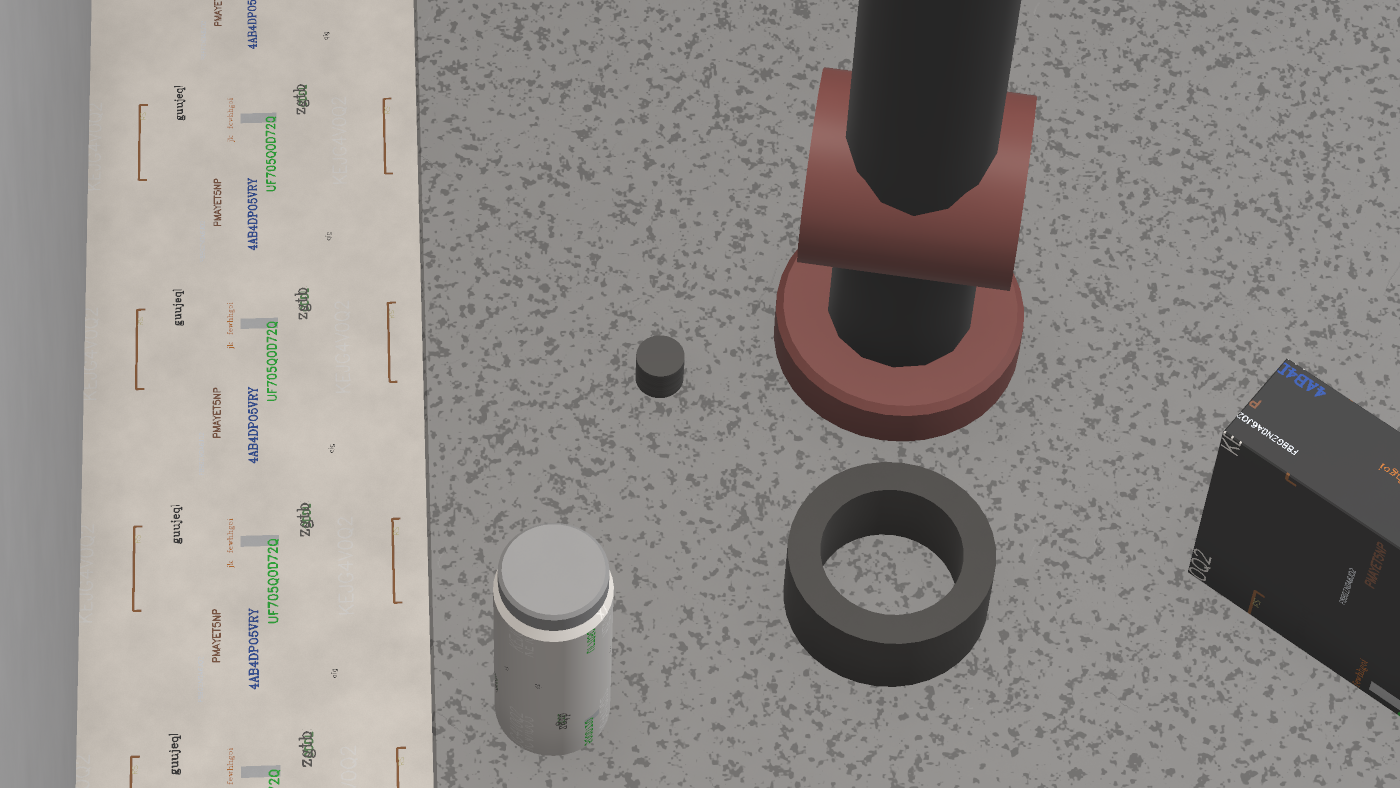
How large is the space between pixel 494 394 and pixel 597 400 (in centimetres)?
5.7

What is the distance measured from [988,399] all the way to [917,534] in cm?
9.1

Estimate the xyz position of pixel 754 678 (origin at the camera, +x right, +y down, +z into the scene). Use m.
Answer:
(0.029, 0.151, 2.412)

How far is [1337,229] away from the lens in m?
2.575

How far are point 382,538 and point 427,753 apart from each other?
0.191 meters

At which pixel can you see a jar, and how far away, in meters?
(552,639), 2.271 meters

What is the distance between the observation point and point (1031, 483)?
2480mm

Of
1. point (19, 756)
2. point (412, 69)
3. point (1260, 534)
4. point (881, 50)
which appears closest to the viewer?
point (881, 50)

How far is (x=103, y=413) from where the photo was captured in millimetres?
3580

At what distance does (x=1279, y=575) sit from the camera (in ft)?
7.847

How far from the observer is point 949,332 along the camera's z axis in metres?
2.461

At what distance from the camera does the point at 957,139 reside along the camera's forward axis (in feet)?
7.472

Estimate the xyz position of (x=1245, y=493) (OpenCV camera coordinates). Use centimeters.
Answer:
(28.3, 5.2, 235.6)

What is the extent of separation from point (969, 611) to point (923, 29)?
35.3cm

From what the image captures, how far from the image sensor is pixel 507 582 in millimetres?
2265

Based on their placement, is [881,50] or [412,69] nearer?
[881,50]

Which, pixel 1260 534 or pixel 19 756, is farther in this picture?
pixel 19 756

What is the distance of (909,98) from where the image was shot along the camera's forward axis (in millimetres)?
2244
